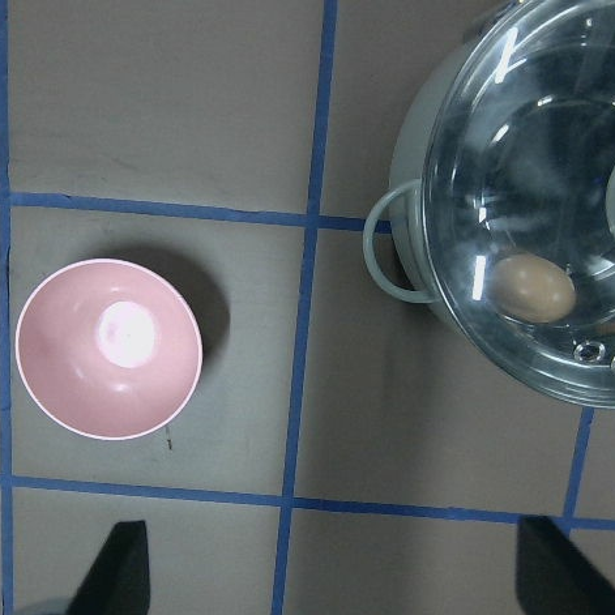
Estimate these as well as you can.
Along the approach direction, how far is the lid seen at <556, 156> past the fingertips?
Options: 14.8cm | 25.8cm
25.8cm
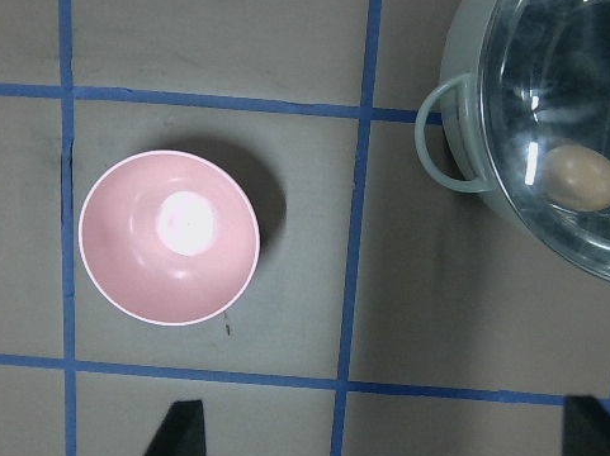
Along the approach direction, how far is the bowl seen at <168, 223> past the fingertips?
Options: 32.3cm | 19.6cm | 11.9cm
32.3cm
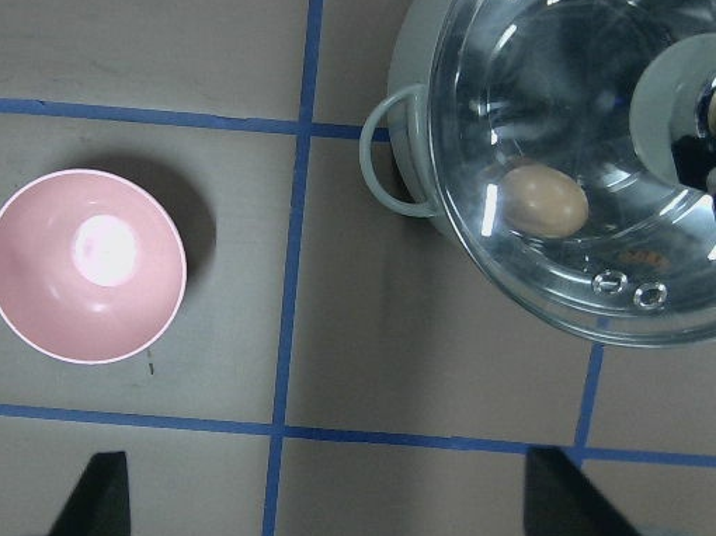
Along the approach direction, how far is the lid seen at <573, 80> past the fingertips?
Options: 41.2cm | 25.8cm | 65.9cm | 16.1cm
25.8cm
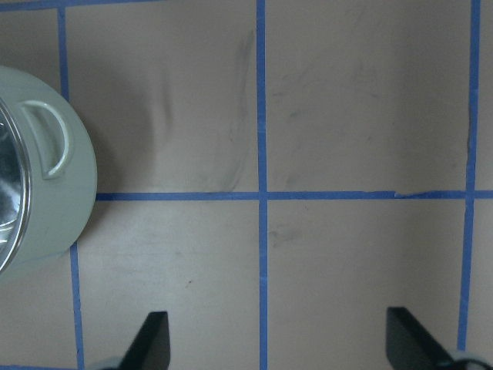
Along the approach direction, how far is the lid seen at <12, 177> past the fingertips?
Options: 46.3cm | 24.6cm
24.6cm
